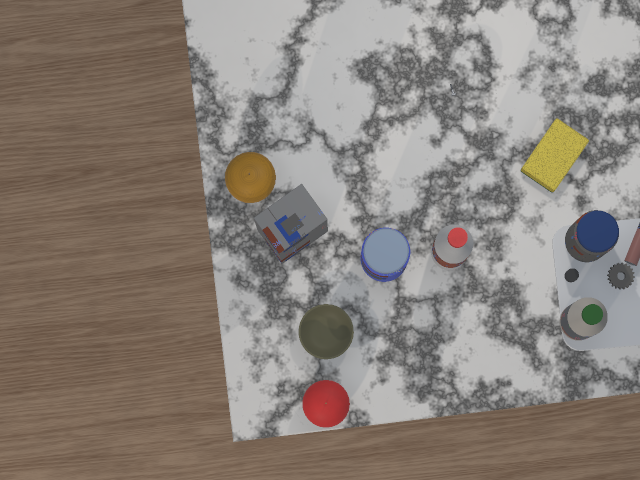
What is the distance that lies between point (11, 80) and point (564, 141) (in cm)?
123.7

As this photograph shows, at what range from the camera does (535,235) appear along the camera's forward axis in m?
3.37

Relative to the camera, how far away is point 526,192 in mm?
3373

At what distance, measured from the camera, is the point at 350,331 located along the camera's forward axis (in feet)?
10.93

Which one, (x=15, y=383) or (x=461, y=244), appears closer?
(x=461, y=244)

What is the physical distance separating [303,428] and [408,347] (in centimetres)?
21.6

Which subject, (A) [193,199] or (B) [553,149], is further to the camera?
(A) [193,199]

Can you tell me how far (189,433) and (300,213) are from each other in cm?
91.3

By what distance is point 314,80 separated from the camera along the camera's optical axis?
339.5 centimetres

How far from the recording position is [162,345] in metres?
3.99

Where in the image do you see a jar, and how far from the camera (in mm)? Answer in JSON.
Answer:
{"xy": [385, 254], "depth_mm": 3229}

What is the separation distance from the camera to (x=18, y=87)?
4.04m

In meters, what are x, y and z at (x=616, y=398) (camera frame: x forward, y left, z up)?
(3.974, -0.575, -0.307)

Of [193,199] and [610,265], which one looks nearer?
[610,265]

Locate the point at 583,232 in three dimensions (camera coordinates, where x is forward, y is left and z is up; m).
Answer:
(3.041, -0.391, 0.011)

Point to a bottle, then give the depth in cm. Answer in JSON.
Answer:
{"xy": [583, 319], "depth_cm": 300.1}

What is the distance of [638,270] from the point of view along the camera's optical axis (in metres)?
3.18

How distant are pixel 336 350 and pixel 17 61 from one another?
3.566 ft

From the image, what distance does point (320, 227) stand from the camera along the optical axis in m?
3.23
